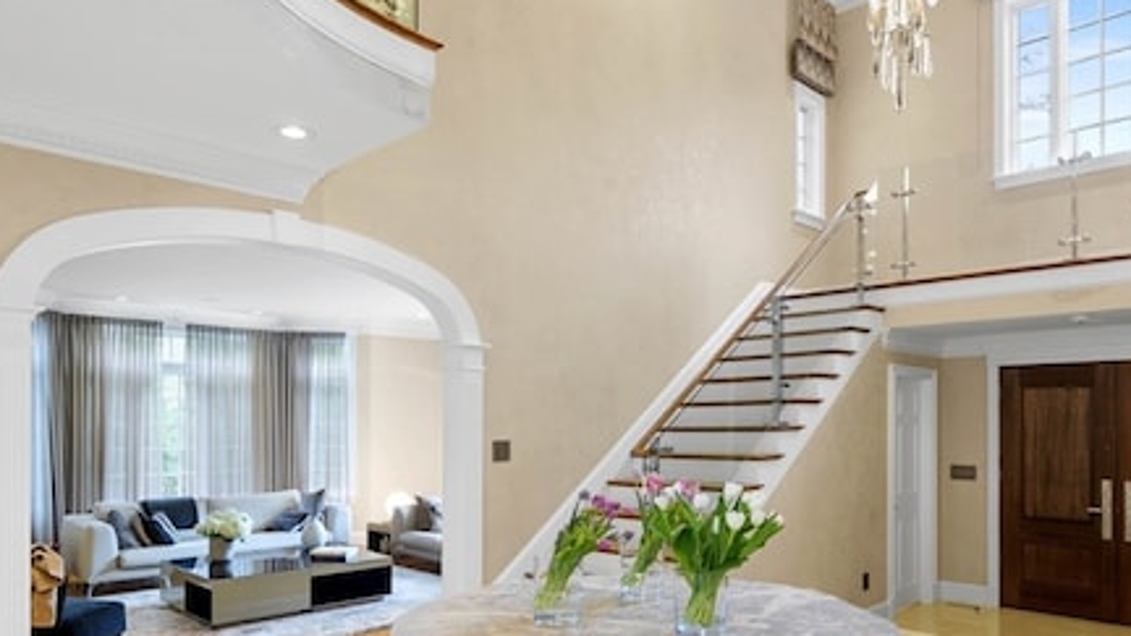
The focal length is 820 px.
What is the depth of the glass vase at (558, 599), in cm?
284.2
